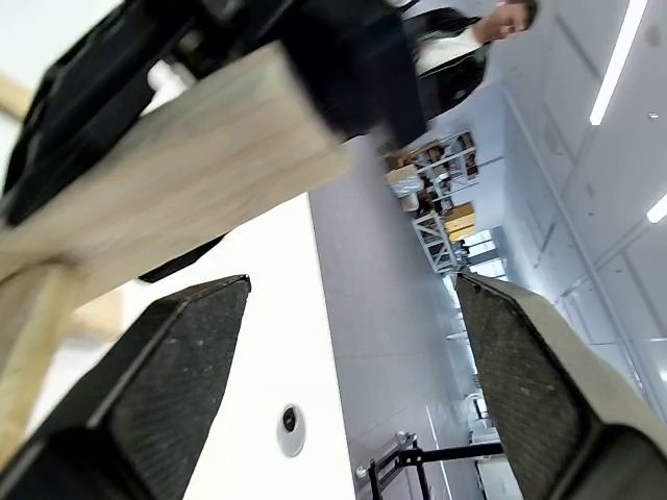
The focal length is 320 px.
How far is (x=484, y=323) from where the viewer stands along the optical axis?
0.268ft

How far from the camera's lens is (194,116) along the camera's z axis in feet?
0.287

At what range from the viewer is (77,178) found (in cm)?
9.3

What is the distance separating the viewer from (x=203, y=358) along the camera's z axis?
73 millimetres

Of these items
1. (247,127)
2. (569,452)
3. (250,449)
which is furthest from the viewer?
(250,449)

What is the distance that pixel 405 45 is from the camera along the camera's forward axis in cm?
9.1

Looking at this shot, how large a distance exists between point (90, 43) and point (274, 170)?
69 millimetres

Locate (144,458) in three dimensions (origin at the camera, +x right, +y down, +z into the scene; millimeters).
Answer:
(-35, 34, 56)

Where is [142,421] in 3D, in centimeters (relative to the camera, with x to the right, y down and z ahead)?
(-3.5, 2.7, 5.5)

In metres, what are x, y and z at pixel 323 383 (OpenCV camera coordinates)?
(-0.029, 0.187, 0.499)

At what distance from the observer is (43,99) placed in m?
0.097

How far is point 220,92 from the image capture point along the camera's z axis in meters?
0.085

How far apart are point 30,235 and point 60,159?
0.091 ft

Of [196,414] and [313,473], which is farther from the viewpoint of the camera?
[313,473]

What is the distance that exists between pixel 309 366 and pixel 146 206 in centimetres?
42.0

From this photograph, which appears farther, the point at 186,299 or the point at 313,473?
the point at 313,473

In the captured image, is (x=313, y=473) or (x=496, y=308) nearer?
(x=496, y=308)

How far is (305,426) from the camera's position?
1.392 ft

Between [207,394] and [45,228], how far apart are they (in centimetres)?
7.5

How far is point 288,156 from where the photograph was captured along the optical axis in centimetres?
9.9

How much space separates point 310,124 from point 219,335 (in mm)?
64

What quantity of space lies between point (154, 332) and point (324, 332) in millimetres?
511

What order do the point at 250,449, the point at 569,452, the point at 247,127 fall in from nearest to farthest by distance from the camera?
1. the point at 569,452
2. the point at 247,127
3. the point at 250,449
